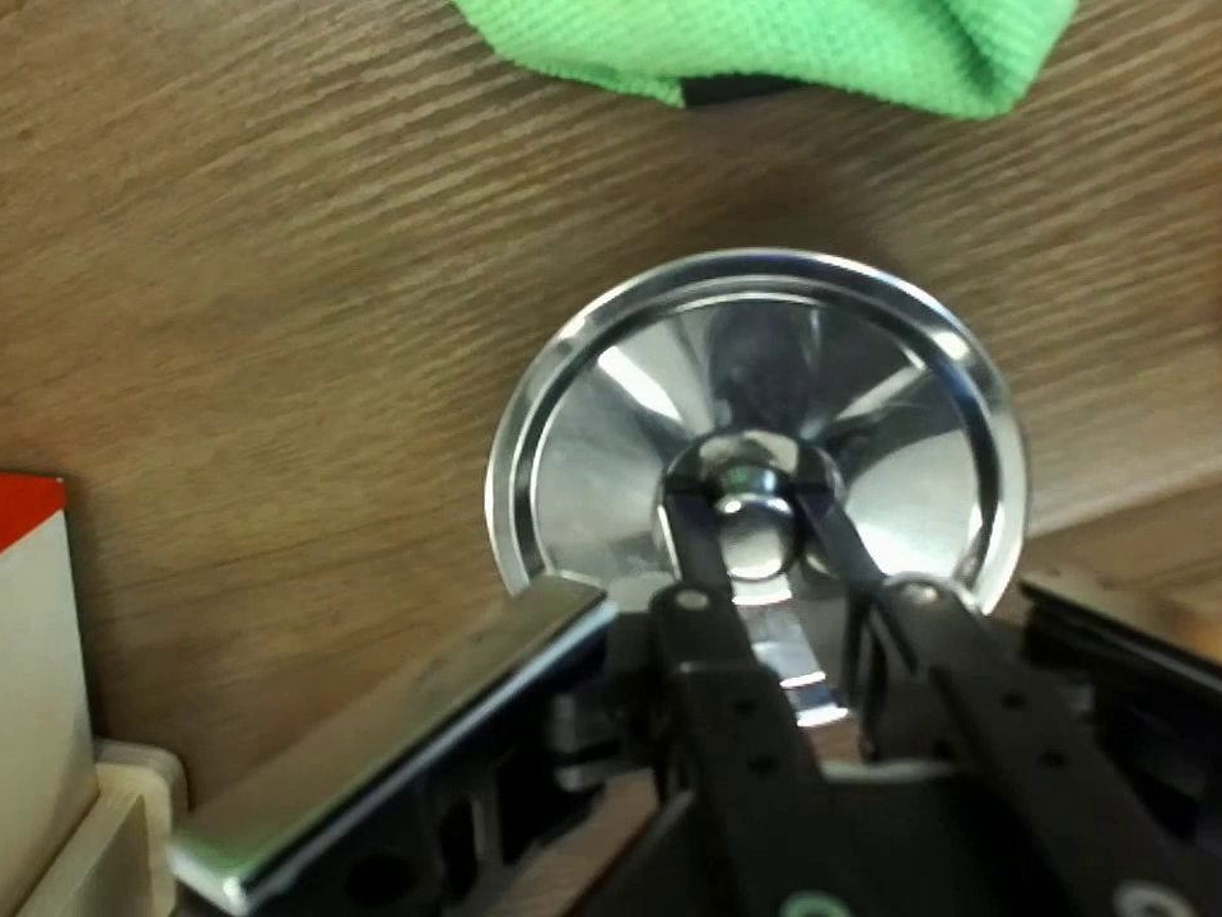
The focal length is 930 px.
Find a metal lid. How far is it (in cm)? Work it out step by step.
Location: (765, 354)
Opposite edges: (508, 406), (1024, 466)
Size in the image = sqrt((1024 - 508)^2 + (466 - 406)^2) = 519 px
Physical size: about 9.8 cm
Depth = focal length * physical size / size in the image = 930 * 9.8 / 519 = 17.6 cm
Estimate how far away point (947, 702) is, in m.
0.099
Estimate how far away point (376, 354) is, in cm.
19.2
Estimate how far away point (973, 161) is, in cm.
16.8
